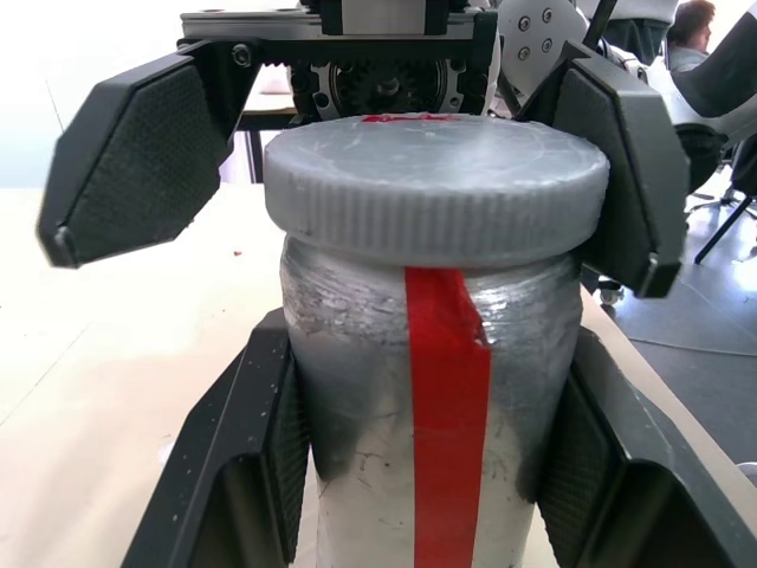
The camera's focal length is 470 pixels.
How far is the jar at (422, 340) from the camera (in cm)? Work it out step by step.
Actual size ≈ 4.1 cm
Edges: (291, 340), (576, 340)
Apparent size = 576 - 291 = 285 px
Distance from the camera = focal length * actual size / apparent size = 470 * 4.1 / 285 = 6.8 cm
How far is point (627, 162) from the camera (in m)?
0.062
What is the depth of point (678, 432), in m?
0.061
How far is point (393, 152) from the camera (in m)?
0.063
